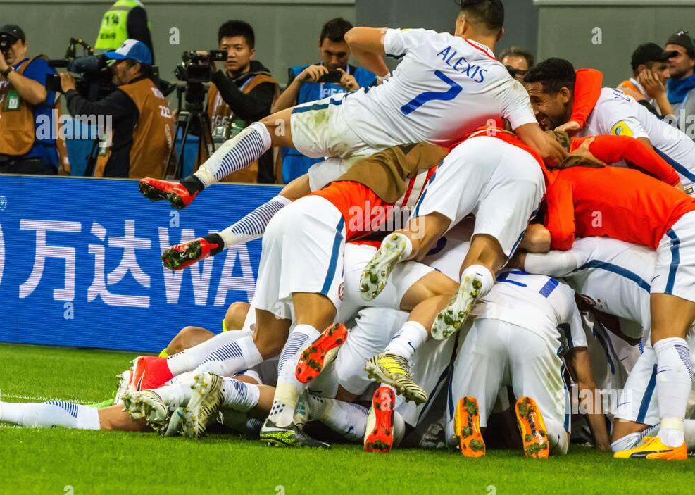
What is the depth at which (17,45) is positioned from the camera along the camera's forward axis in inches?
478

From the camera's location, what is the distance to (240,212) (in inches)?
421

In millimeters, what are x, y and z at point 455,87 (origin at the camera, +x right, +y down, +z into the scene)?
(591, -877, 7658)

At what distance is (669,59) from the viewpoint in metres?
10.7

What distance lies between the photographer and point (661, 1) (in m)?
13.7

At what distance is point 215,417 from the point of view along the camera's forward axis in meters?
6.81

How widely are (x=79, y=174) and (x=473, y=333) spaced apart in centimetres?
839

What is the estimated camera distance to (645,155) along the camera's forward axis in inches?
303

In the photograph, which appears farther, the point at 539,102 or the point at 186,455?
the point at 539,102

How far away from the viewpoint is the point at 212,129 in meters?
11.7

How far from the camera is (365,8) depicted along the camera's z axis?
1509 centimetres

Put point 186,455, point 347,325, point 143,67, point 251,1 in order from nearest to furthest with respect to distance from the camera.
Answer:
point 186,455, point 347,325, point 143,67, point 251,1

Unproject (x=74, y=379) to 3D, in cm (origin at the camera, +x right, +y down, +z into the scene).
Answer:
(-184, 89, 947)

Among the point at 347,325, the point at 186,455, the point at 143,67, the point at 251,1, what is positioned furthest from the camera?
the point at 251,1

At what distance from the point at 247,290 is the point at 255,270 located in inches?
6.6

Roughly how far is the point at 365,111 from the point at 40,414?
8.06 feet

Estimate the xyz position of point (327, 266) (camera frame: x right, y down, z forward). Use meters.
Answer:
(-0.10, 0.09, 6.87)

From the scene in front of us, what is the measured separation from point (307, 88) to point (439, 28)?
15.6 feet

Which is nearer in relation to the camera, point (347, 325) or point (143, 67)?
point (347, 325)

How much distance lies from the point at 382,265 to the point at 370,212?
655 millimetres

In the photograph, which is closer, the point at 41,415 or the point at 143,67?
the point at 41,415

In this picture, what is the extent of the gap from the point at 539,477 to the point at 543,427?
72 centimetres

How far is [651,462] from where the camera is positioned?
21.5 feet
